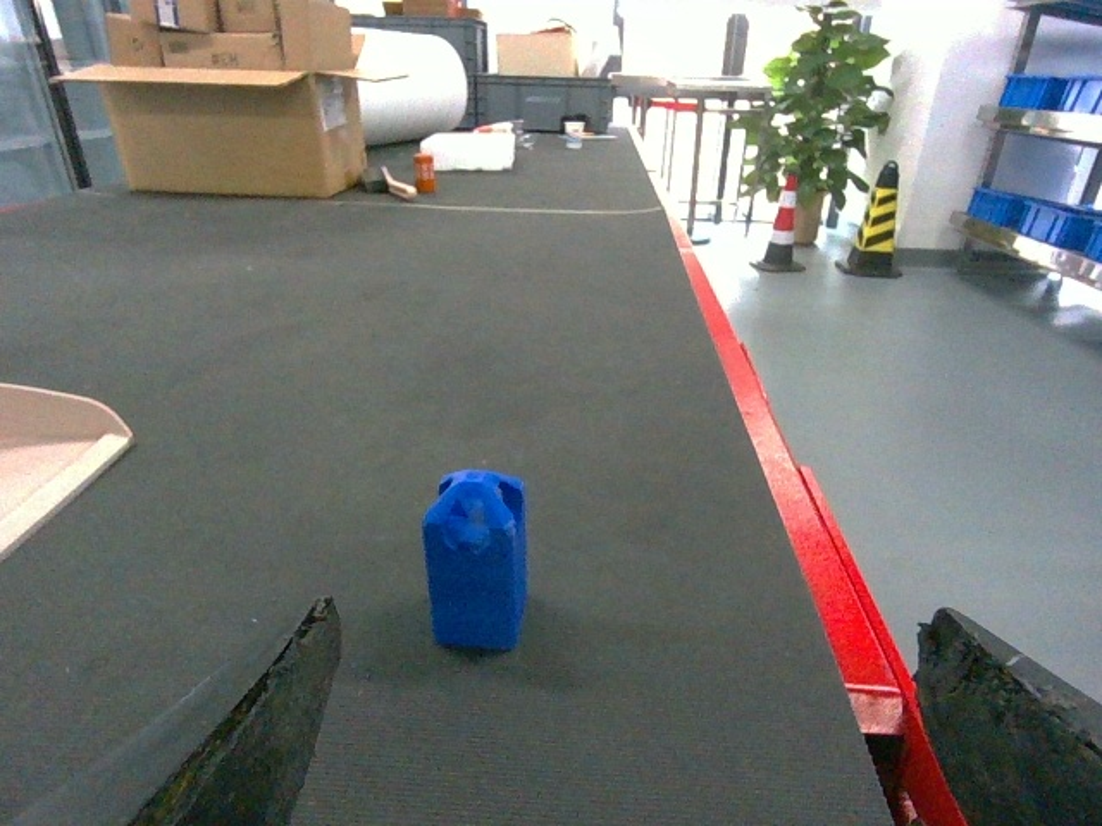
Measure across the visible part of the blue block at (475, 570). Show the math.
Actual span ≈ 9.8 cm
Opposite edges: (475, 470), (475, 649)
Span in the image = 649 - 470 = 179 px
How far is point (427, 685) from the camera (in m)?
0.35
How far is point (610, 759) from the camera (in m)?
0.31
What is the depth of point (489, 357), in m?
0.74
